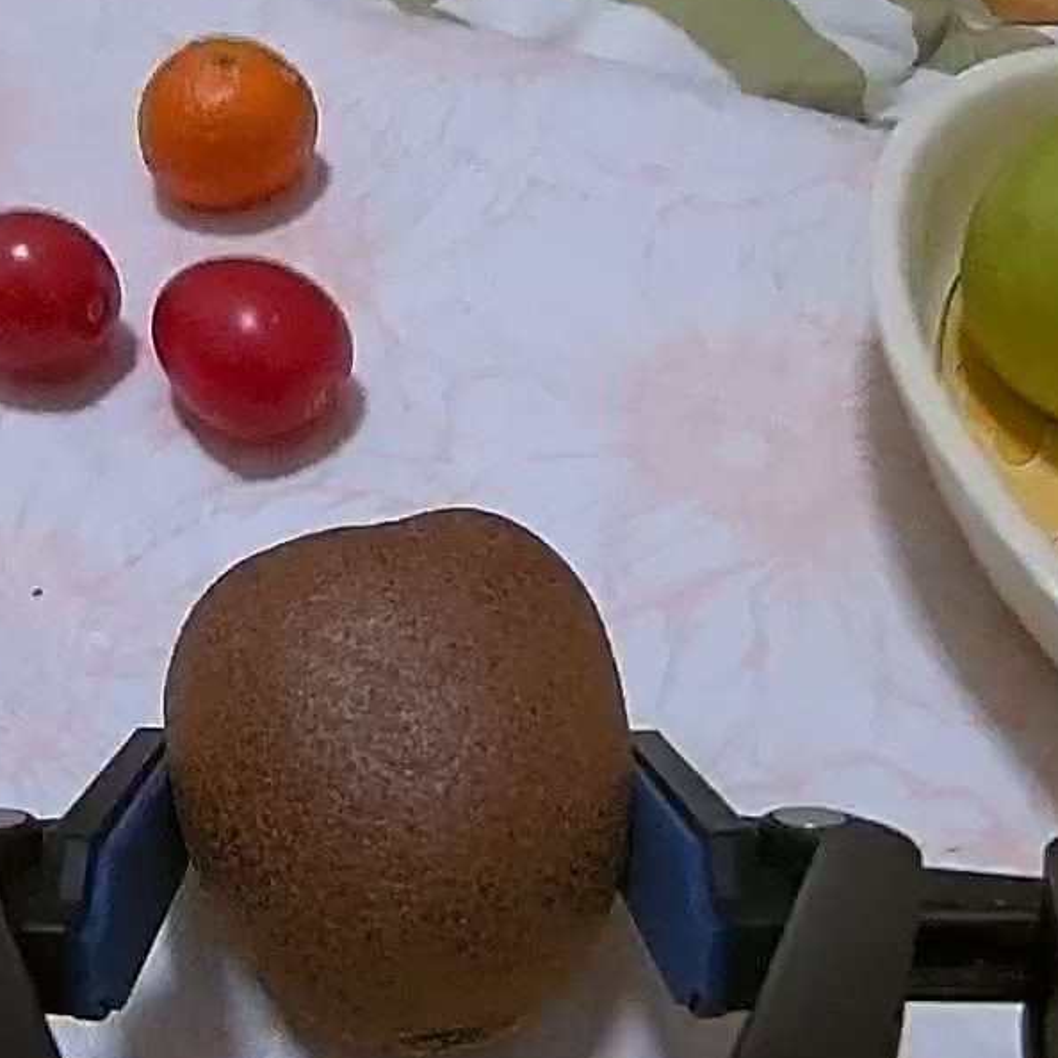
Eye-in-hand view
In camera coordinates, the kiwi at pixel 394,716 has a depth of 11.9 cm.
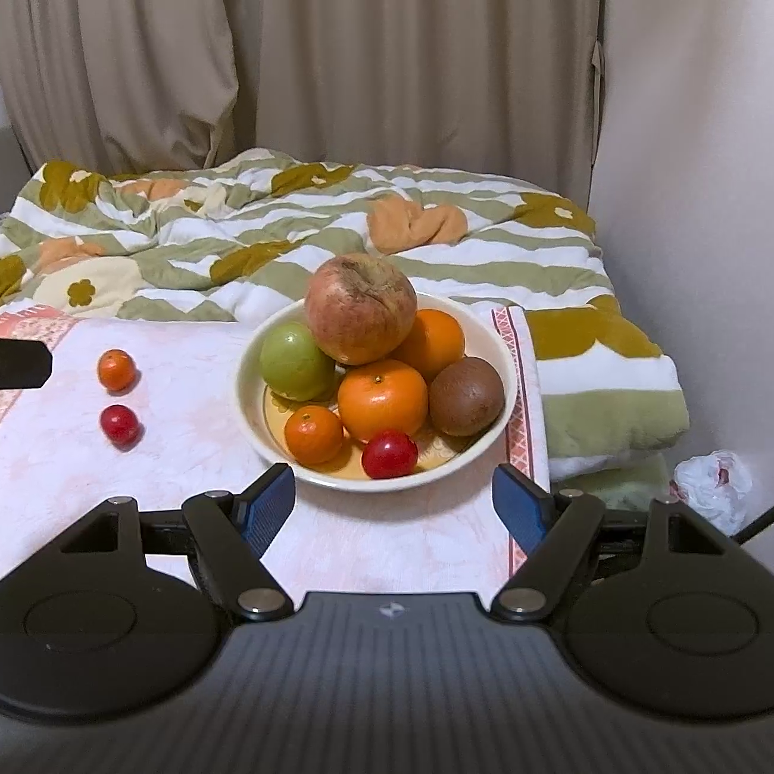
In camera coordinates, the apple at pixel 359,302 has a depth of 25.2 cm.
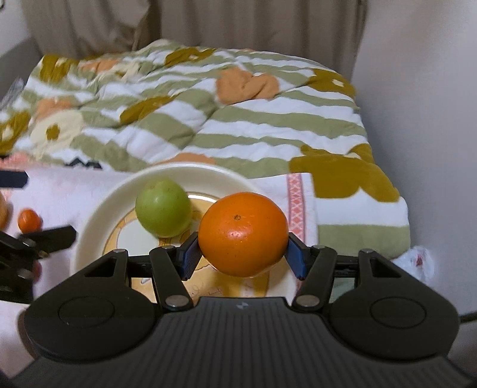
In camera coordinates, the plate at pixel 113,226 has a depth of 20.2 cm.
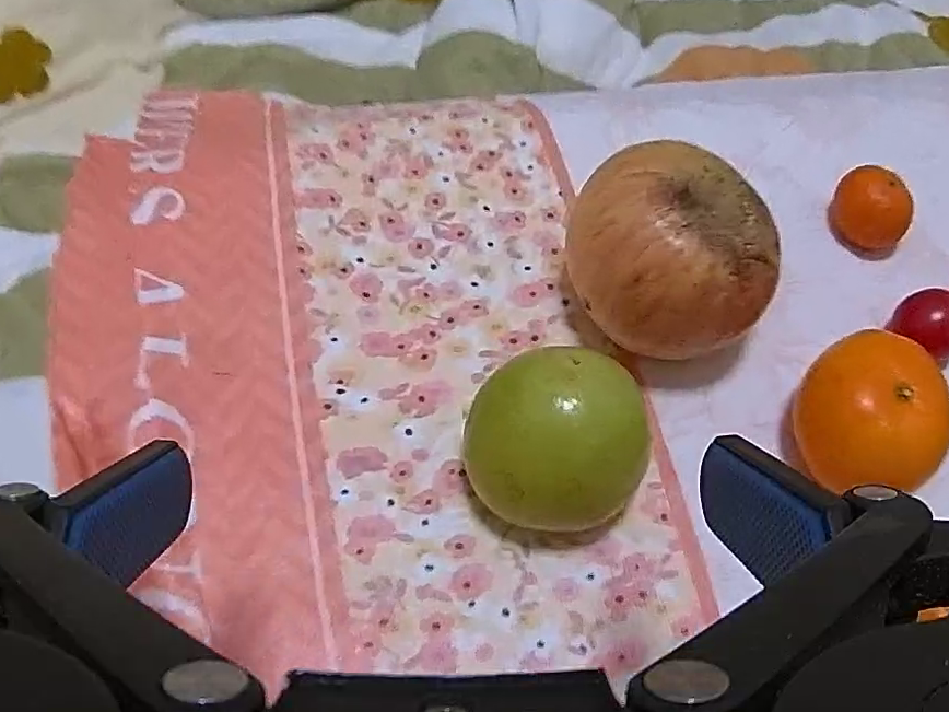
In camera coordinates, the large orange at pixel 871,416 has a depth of 22.6 cm.
